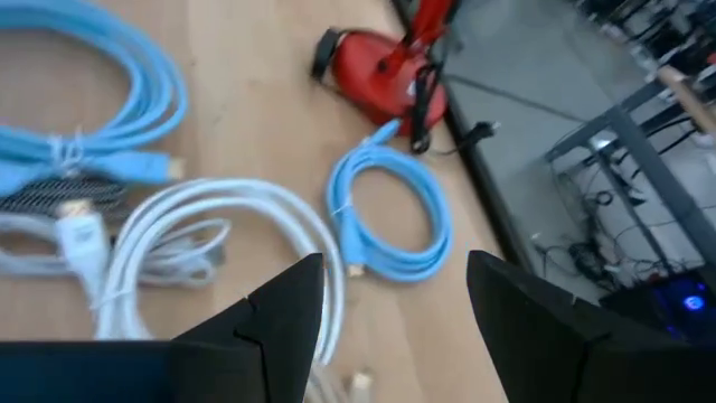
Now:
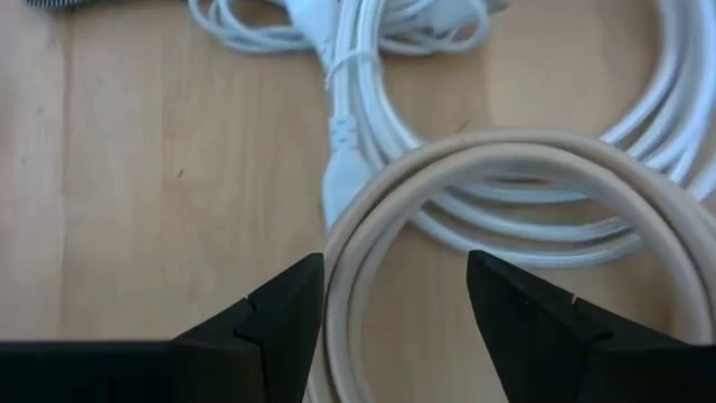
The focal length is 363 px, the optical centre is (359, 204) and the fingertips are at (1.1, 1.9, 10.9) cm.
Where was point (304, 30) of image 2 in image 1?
[75, 268]
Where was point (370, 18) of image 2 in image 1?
[136, 270]
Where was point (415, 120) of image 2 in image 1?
[160, 331]
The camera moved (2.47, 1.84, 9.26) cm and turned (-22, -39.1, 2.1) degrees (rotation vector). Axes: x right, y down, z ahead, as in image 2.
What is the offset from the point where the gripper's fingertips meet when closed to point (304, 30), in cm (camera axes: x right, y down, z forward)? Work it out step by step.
Match in image 1: (75, 268)
Lens distortion: small
Corrected for the turn = (75, 268) rotated by (22, 39.1, -2.1) degrees = (367, 127)
Disparity in y = 127 - 30 = 97 px
Pixels from centre = 127 - 204 = -77 px
Depth = (focal length · move down - pixels from centre · move ahead) / disparity = (363 · 1.84 - (-77) · 9.26) / 97 = (667.92 - (-713.02)) / 97 = 1380.94 / 97 = 14.2 cm
Right of the camera = (x - centre x) · depth / focal length = (304 - 359) · 14.2 / 363 = -2.2 cm
Down from the camera = (y - centre y) · depth / focal length = (30 - 204) · 14.2 / 363 = -6.8 cm
Offset = (right, down, depth) - fingertips = (-2.2, -6.8, 14.2) - (1.1, 1.9, 10.9) = (-3.3, -8.7, 3.3) cm
Is that point where the fingertips would close? no
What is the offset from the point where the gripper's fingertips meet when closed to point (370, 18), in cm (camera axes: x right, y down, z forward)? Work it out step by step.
Match in image 1: (136, 270)
Lens distortion: small
Corrected for the turn = (136, 270) rotated by (22, 39.1, -2.1) degrees = (409, 127)
Disparity in y = 127 - 18 = 109 px
Pixels from centre = 127 - 204 = -77 px
Depth = (focal length · move down - pixels from centre · move ahead) / disparity = (363 · 1.84 - (-77) · 9.26) / 109 = (667.92 - (-713.02)) / 109 = 1380.94 / 109 = 12.7 cm
Right of the camera = (x - centre x) · depth / focal length = (370 - 359) · 12.7 / 363 = 0.4 cm
Down from the camera = (y - centre y) · depth / focal length = (18 - 204) · 12.7 / 363 = -6.5 cm
Offset = (right, down, depth) - fingertips = (0.4, -6.5, 12.7) - (1.1, 1.9, 10.9) = (-0.7, -8.4, 1.8) cm
Is that point where the fingertips would close? no
